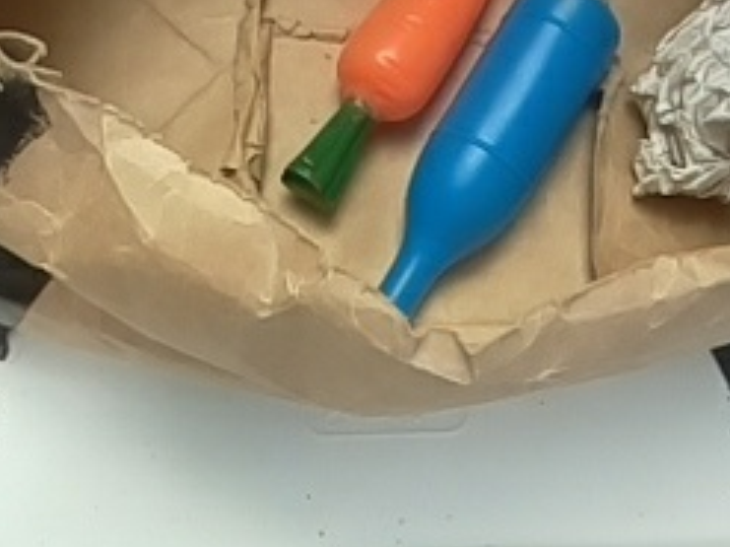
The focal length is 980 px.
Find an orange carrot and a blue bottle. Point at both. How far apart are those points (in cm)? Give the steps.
Orange carrot: pixel (397, 54), depth: about 27.8 cm
Blue bottle: pixel (497, 143), depth: about 27.0 cm
Offset in the image plane: about 3.9 cm
Depth offset = 27.8 - 27.0 = 0.8 cm
Distance = sqrt(offset in the image plane^2 + depth offset^2) = sqrt(3.9^2 + 0.8^2) = 4.0 cm
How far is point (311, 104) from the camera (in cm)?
29.9
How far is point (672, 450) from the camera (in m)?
0.287
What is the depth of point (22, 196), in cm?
18.2
